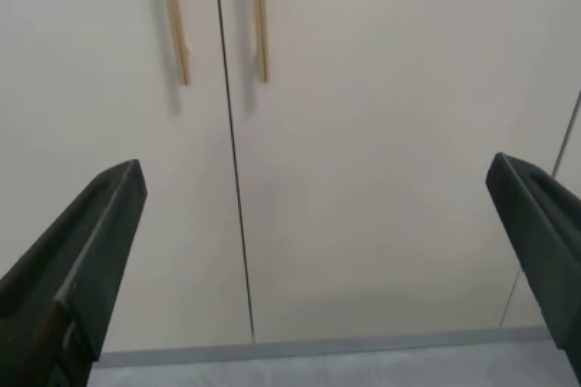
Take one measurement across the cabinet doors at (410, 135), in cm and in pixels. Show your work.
Real span ≈ 39.6 cm
Edges: (235, 135), (563, 135)
Apparent span = 563 − 235 = 328 px
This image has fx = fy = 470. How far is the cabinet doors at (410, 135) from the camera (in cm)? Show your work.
Distance from the camera = focal length × real span ÷ apparent span = 470 × 39.6 ÷ 328 = 56.7 cm
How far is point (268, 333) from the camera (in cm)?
73.4
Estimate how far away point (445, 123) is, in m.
0.54
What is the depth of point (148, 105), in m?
0.50
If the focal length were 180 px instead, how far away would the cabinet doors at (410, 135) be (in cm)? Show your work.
Distance from the camera = focal length × real span ÷ apparent span = 180 × 39.6 ÷ 328 = 21.7 cm
